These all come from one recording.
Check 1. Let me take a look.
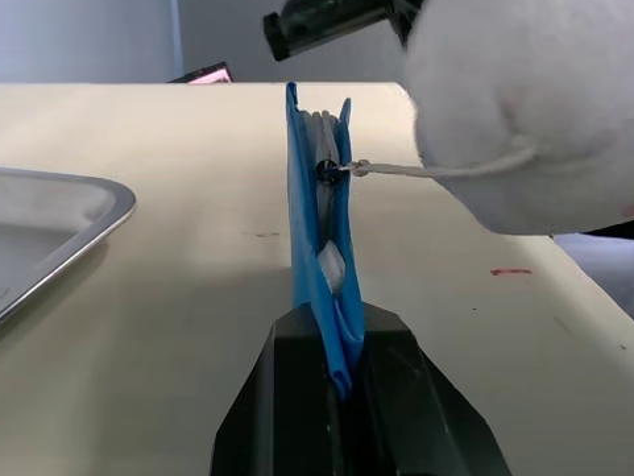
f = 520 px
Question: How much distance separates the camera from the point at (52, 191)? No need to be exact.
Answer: 29 cm

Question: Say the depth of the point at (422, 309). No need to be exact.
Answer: 22 cm

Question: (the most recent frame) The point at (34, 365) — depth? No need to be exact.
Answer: 18 cm

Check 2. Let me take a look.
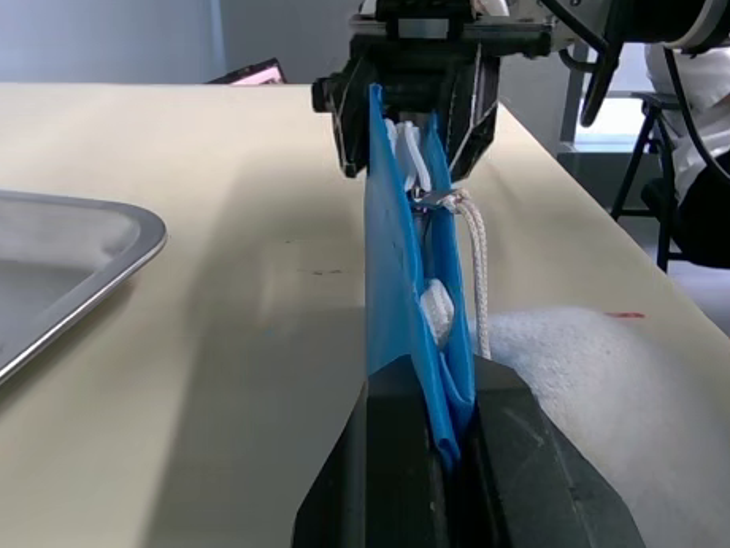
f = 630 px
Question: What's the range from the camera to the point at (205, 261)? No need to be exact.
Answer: 29 cm

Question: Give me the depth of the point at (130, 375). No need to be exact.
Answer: 21 cm

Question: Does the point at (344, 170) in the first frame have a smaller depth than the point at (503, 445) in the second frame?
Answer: No

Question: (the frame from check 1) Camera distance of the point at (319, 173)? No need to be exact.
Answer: 11 cm

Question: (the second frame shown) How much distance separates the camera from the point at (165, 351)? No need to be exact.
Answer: 23 cm

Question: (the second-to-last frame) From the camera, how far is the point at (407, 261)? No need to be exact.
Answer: 26 cm

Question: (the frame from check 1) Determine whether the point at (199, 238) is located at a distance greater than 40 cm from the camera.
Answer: No

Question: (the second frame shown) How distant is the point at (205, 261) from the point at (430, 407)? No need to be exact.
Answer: 24 cm

